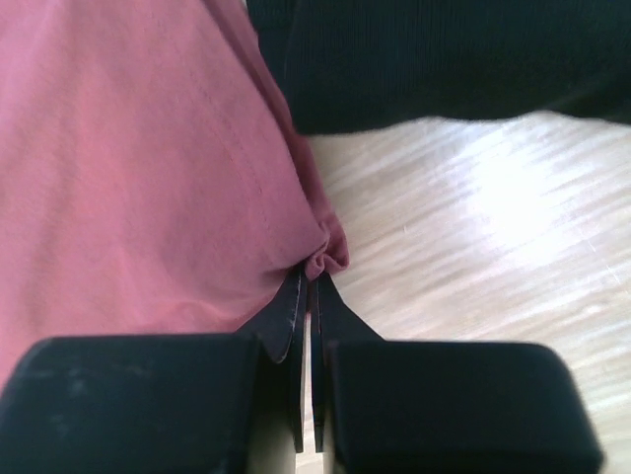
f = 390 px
Which is further off, point (x=492, y=278) or point (x=358, y=422)?
Answer:
Of point (x=492, y=278) and point (x=358, y=422), the more distant from the viewpoint is point (x=492, y=278).
distance camera point (x=537, y=73)
Answer:
The camera depth at point (x=537, y=73) is 9.2 cm.
What's the depth to point (x=15, y=209)?
Answer:
The distance between the camera and point (x=15, y=209) comes out to 16.1 cm.
